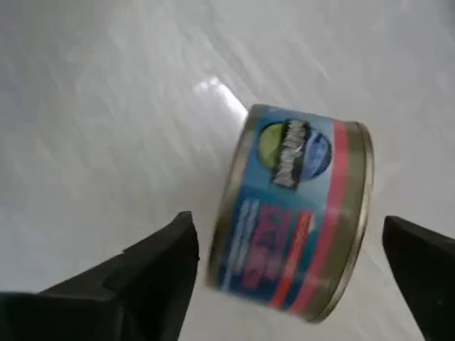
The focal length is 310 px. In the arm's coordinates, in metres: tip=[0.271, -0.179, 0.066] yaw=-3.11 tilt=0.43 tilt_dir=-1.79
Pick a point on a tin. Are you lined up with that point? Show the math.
Tin: pixel (296, 228)
Going straight down, the gripper lands at: (297, 227)
Offset right in the picture ≈ -0.005 m
Offset up in the picture ≈ 0.002 m
Picture right, in the arm's axes = (cos(yaw), sin(yaw)) = (cos(-3.11), sin(-3.11)) = (-1.000, -0.032)
Picture up, in the arm's axes = (-sin(yaw), cos(yaw)) = (0.032, -1.000)
Move = offset right × picture right + offset up × picture up = -0.005 × (-1.000, -0.032) + 0.002 × (0.032, -1.000) = (0.005, -0.002) m
Goal = tip + move = (0.271, -0.179) + (0.005, -0.002) = (0.276, -0.181) m
Distance to move = √(0.005² + (-0.002)²) = 0.005 m
Lined up (within 0.02 m)? 0.005 < 0.02, so yes
